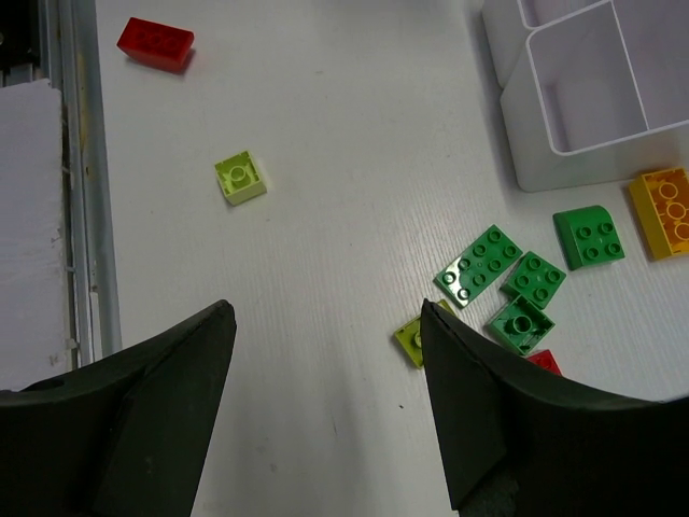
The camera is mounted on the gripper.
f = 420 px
Prompt: In the actual world, the point at <30, 316> is how far from the point at <17, 121>?
Response: 18.7 centimeters

Prompt: So how far away from us is the point at <643, 180> in this picture?
Response: 31.2 centimeters

Prompt: Need depth of the point at <30, 316> from the camera.
Response: 34.3 centimeters

Prompt: the point at <17, 121> further than 17 centimeters from cam
Return a boolean.
Response: true

Prompt: The point at <325, 27> is further than the point at <523, 184> by how much?
Response: 5.7 centimeters

